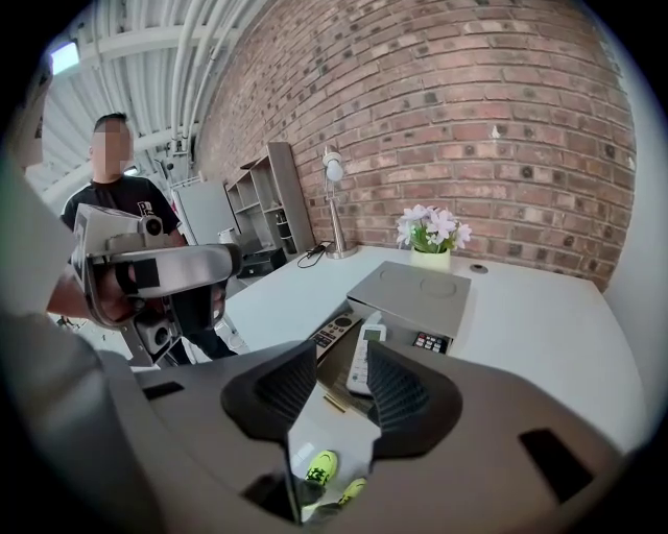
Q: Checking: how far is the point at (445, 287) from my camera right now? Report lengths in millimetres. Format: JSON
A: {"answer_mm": 307}
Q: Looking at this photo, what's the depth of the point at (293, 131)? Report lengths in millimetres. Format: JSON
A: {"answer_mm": 654}
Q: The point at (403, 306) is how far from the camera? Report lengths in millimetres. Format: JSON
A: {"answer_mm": 296}
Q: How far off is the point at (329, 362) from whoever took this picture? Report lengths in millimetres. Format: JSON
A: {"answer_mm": 266}
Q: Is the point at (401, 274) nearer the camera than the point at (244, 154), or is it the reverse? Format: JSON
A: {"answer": "point at (401, 274)"}
